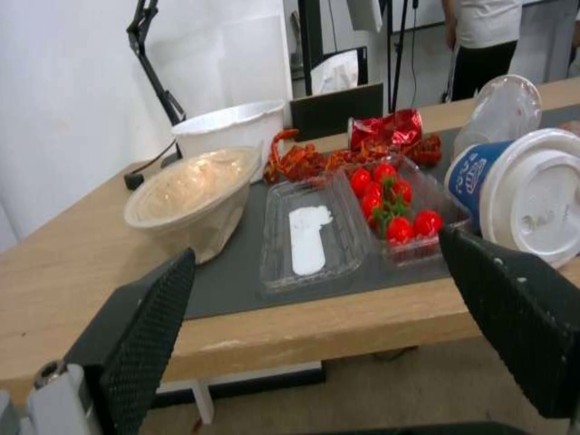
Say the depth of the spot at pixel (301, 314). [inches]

10.1 in

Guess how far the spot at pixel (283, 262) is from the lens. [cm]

31.5 cm

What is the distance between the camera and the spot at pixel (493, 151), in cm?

27.6 cm

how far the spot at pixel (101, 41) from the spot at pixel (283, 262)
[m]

0.744 m

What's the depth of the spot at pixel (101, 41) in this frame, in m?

0.748 m

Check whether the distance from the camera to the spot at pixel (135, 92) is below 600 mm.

no

